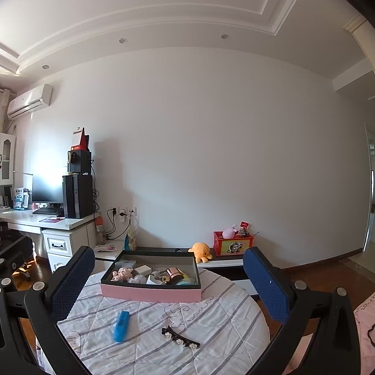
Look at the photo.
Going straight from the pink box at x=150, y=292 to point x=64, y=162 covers 176 centimeters.
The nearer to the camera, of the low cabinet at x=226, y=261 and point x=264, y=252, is the low cabinet at x=226, y=261.
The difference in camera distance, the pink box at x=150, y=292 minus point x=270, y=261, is -126 centimeters.
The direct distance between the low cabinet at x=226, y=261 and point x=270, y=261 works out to 71 centimeters.
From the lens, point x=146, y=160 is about 159 centimeters away.
